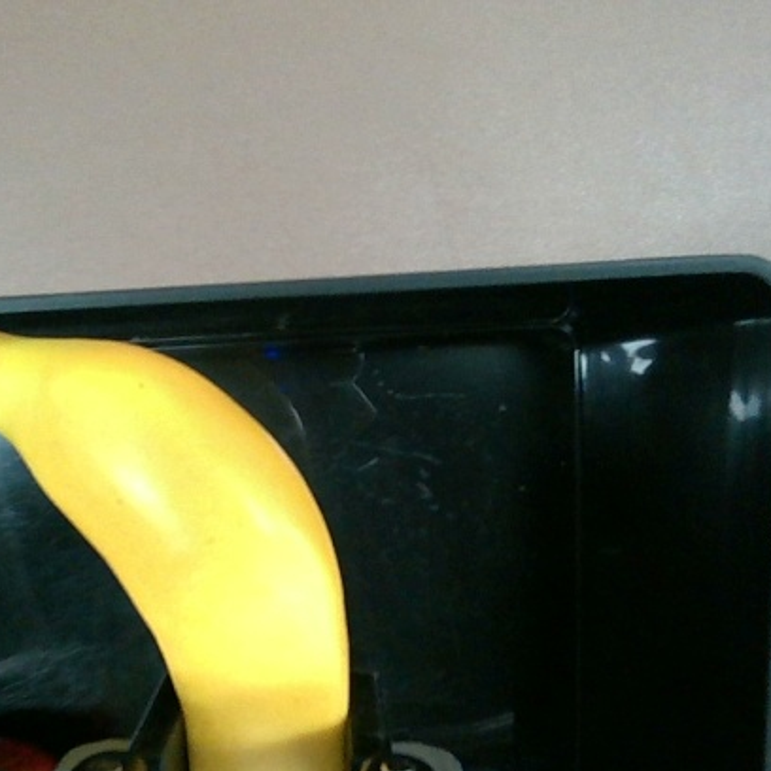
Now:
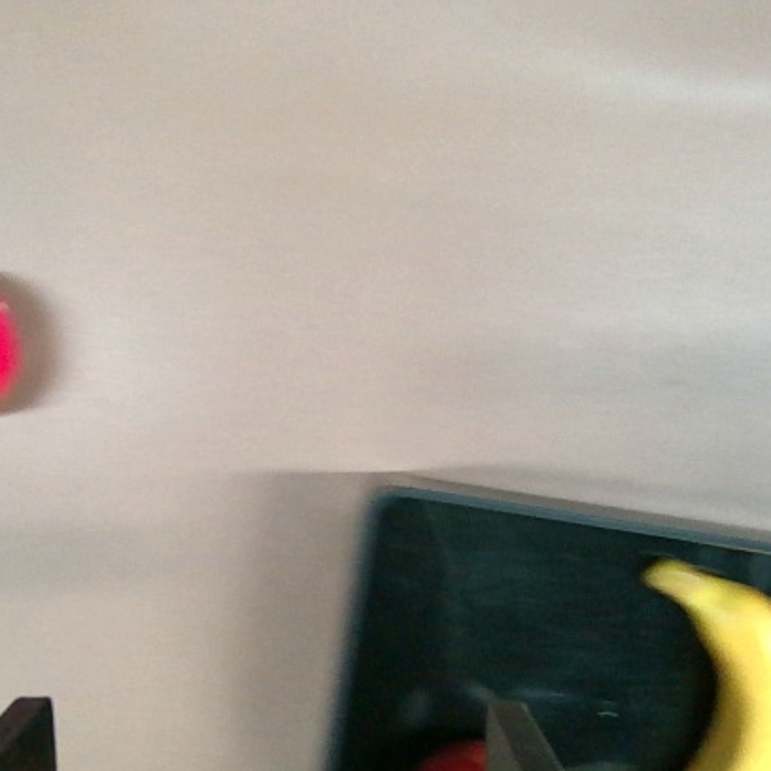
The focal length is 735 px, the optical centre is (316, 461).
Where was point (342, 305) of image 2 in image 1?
out of view
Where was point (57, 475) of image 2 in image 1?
out of view
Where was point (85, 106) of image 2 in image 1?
out of view
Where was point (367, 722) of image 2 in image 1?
out of view
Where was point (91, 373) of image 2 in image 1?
out of view
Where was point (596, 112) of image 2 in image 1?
out of view
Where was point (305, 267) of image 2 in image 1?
out of view
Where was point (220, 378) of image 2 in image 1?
out of view
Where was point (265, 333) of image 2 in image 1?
out of view
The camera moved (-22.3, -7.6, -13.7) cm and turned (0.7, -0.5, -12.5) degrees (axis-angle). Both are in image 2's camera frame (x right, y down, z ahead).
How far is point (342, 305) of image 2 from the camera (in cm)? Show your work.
Match in image 1: out of view, so can't triangulate
Depth ≈ 37.7 cm
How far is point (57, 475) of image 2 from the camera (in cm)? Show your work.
Match in image 1: out of view, so can't triangulate
Depth ≈ 39.3 cm
